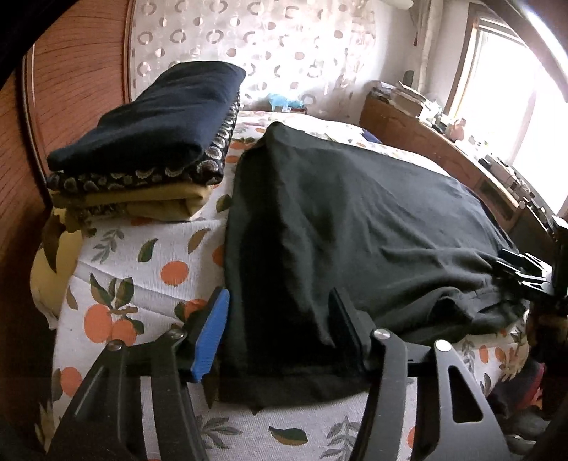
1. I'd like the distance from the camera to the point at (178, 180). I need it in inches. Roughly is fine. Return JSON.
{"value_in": 5}
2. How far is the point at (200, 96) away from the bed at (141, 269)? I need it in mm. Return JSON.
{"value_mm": 153}
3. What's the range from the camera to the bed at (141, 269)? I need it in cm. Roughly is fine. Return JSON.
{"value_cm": 12}
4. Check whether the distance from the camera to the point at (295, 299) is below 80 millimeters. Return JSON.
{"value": false}
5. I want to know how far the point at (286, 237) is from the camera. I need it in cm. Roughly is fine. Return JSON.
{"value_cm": 14}
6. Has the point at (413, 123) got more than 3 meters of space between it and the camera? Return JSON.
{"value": false}
